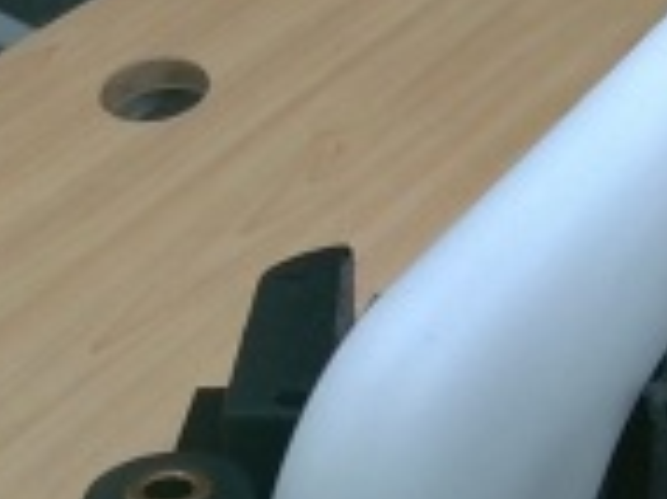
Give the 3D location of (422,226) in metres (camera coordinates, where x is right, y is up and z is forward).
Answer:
(0.035, 0.008, 0.396)

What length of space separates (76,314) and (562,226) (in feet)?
1.027

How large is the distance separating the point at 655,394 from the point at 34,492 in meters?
0.271

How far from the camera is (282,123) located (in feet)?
1.481

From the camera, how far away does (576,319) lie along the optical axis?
8.3cm

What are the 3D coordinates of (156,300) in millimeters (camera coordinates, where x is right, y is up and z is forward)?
(-65, -20, 378)

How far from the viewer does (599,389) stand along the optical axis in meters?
0.083

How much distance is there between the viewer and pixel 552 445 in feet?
0.267

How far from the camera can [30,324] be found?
375 mm

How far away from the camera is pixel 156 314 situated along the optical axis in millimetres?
372

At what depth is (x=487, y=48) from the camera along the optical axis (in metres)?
0.481

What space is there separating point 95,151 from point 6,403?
5.38 inches

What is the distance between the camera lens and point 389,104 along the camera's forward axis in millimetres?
455

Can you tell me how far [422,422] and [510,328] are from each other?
0.011 meters

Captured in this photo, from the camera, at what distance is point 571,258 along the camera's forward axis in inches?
3.30

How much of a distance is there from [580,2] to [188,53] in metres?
0.192

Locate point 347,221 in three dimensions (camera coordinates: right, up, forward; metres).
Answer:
(0.006, 0.010, 0.401)

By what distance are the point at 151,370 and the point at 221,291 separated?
0.043 m

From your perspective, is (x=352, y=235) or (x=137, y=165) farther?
(x=137, y=165)
